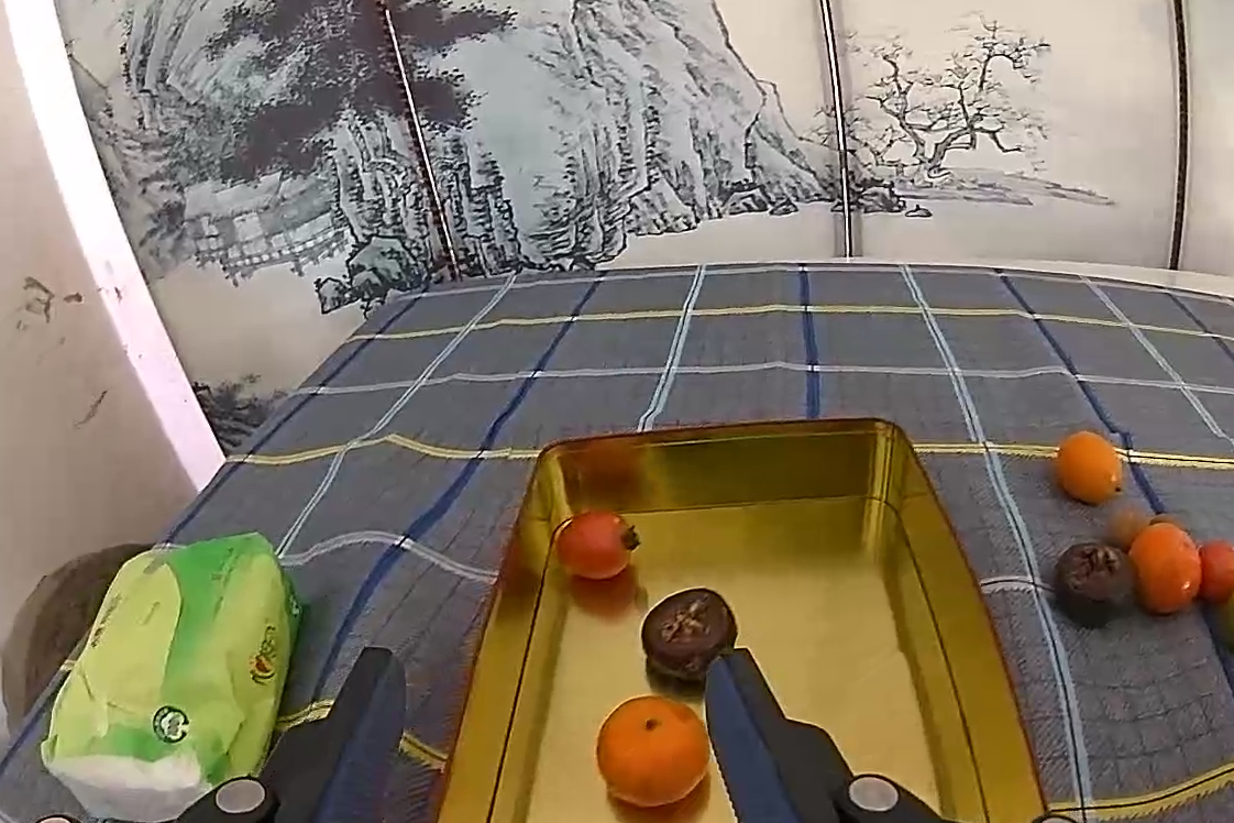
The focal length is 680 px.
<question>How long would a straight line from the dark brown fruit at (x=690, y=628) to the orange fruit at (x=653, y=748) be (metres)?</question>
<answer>Roughly 0.060 metres in a straight line.</answer>
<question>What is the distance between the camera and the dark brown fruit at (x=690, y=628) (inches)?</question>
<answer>I'd estimate 10.0 inches.</answer>
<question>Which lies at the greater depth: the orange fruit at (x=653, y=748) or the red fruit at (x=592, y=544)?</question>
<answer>The red fruit.</answer>
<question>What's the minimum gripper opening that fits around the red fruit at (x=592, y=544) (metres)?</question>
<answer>Close to 0.036 metres.</answer>
